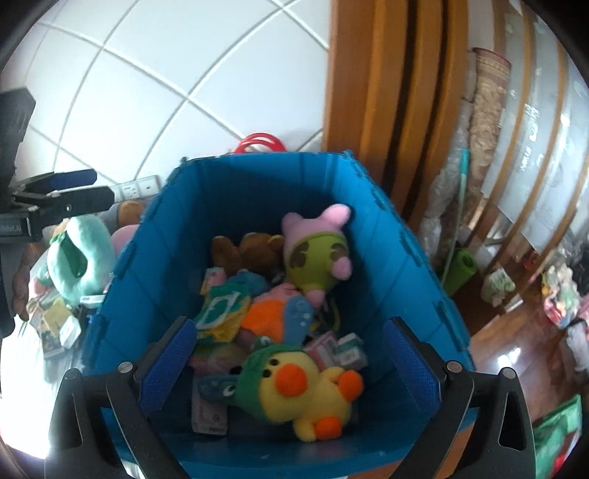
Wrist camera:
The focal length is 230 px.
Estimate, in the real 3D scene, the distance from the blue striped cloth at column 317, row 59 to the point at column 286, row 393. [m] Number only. No blue striped cloth visible
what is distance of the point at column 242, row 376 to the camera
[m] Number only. 0.272
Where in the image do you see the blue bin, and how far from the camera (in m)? column 401, row 258, 0.281 metres
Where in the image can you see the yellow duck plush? column 305, row 390
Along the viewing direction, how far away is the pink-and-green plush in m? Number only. 0.417
